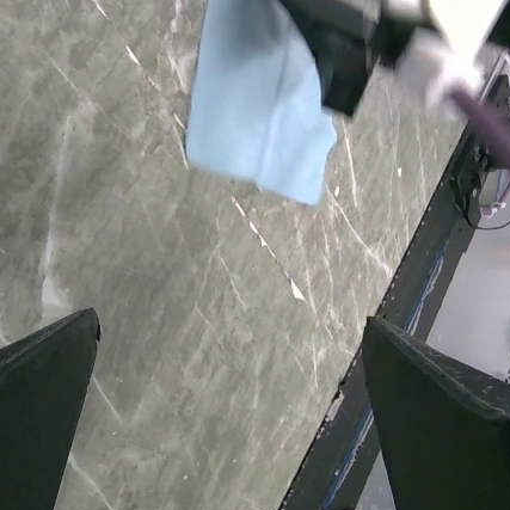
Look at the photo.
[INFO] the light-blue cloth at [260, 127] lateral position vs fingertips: right: 1.3 centimetres
